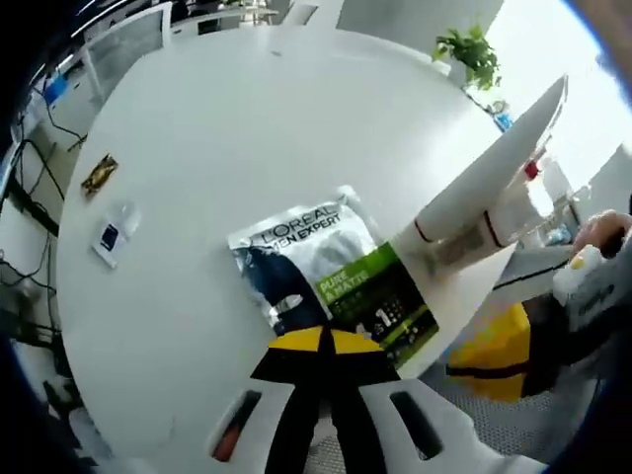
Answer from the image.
camera depth of the point at (465,128) (mm) ... 365
the point at (433,96) depth value (mm) ... 408
the point at (353,163) depth (mm) ... 213
depth of the point at (226,175) (mm) ... 178
the point at (445,293) distance from lens (mm) ... 171
the point at (252,189) or the point at (255,128) in front ... point at (252,189)
estimated 3D distance, the point at (226,175) to the point at (433,96) (mm) ... 555
